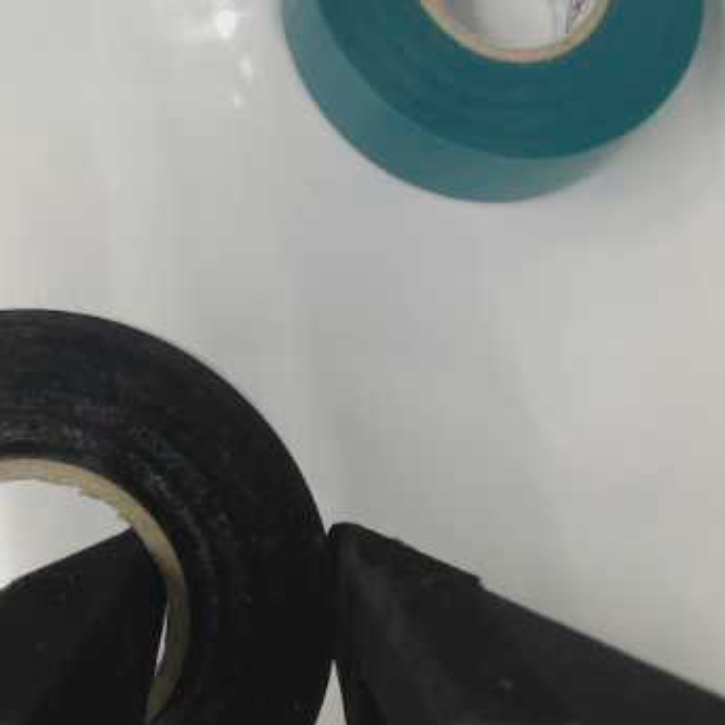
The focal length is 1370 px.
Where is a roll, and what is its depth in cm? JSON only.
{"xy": [470, 117], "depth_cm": 23.1}
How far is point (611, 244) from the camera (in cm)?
25.1
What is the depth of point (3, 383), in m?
0.144
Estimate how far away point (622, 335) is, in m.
0.248
